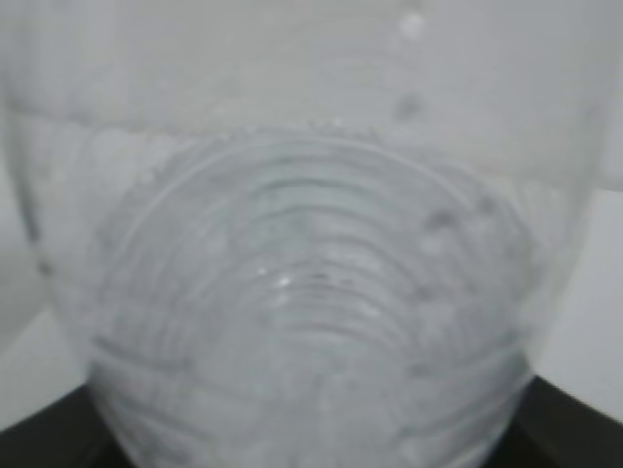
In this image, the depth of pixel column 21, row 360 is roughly 27.9 cm.
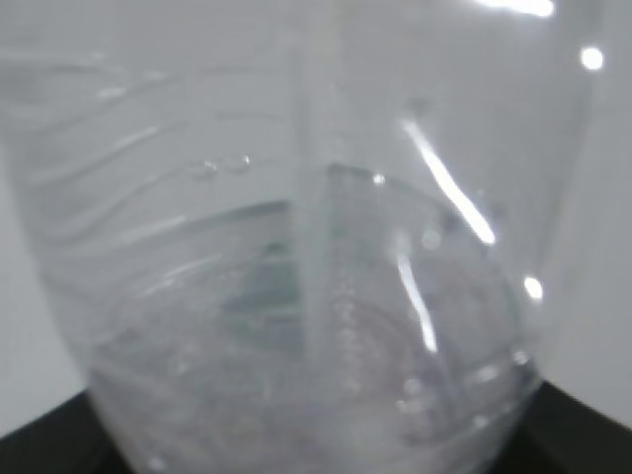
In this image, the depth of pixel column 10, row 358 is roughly 17.4 cm.
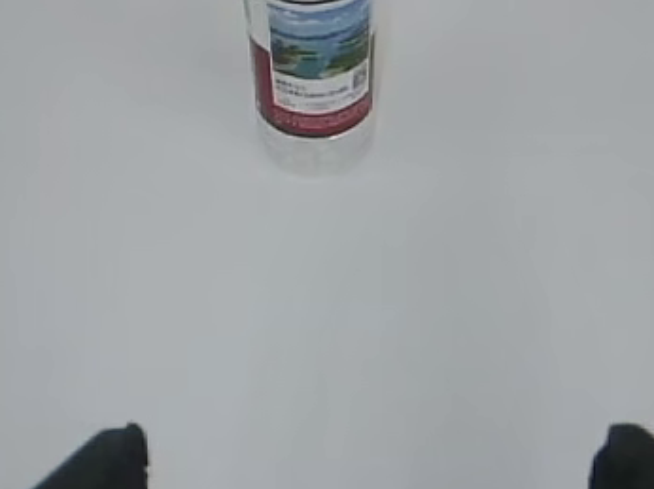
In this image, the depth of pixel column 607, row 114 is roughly 52.8 cm.
